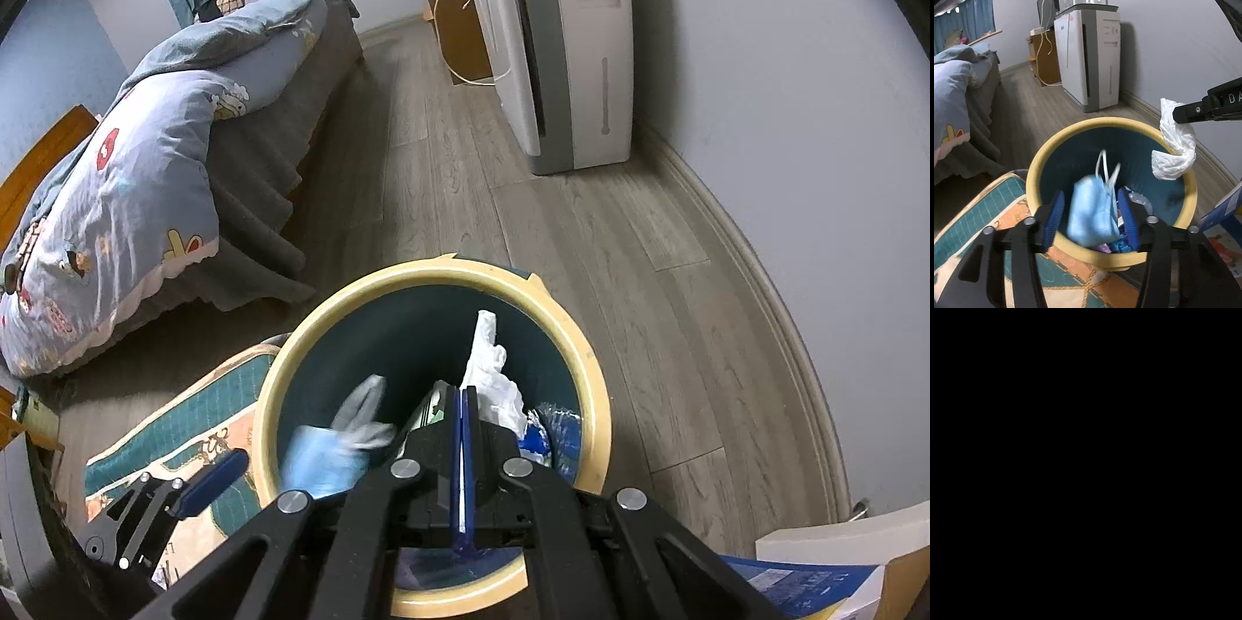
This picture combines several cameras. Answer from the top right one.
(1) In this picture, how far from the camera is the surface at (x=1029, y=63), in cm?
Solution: 222.5 centimeters
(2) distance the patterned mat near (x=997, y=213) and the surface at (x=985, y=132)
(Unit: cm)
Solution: 45.1 centimeters
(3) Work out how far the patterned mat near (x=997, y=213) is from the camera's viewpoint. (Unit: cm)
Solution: 19.1 centimeters
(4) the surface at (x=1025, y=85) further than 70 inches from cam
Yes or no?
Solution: no
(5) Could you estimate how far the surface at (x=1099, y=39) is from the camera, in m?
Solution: 0.523 meters
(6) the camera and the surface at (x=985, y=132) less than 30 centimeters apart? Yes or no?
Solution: no
